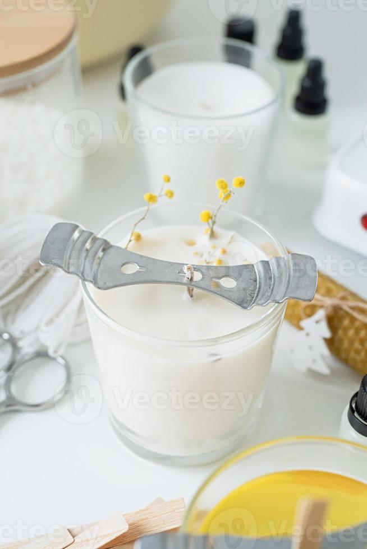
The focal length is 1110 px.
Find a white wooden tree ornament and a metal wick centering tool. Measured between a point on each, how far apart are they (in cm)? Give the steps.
White wooden tree ornament: pixel (311, 344), depth ≈ 47.4 cm
Metal wick centering tool: pixel (152, 270), depth ≈ 40.8 cm
Gap across the image ≈ 7.3 cm
Depth gap = 47.4 - 40.8 = 6.6 cm
Total distance = √(gap across the image² + depth gap²) = √(7.3² + 6.6²) = 9.8 cm
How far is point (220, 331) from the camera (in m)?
0.402
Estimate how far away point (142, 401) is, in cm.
41.9
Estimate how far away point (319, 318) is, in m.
0.472
